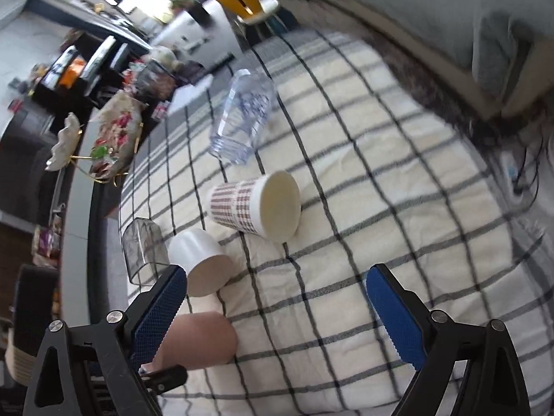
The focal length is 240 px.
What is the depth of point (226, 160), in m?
0.342
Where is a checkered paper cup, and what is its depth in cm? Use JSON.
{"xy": [263, 206], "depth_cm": 21.3}
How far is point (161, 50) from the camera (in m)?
0.747
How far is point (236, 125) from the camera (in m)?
0.279
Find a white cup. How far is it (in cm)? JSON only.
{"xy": [192, 250], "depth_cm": 24.2}
